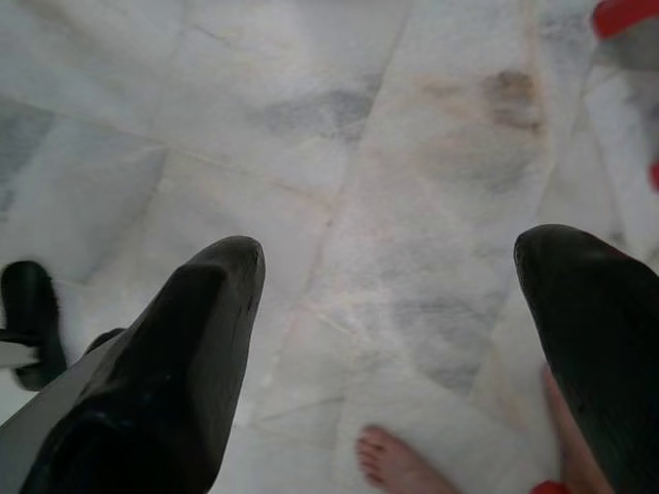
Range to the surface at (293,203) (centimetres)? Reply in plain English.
About 63 cm.
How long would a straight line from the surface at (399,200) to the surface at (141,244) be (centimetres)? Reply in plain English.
Close to 39 cm.
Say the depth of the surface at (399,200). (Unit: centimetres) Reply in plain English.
64 cm or so.
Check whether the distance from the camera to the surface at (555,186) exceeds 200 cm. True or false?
false
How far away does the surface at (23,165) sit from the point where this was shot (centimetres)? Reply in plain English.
I'd estimate 58 cm.
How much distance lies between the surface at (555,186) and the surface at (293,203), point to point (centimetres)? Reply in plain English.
~42 cm
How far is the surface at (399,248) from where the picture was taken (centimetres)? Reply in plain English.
Around 65 cm.
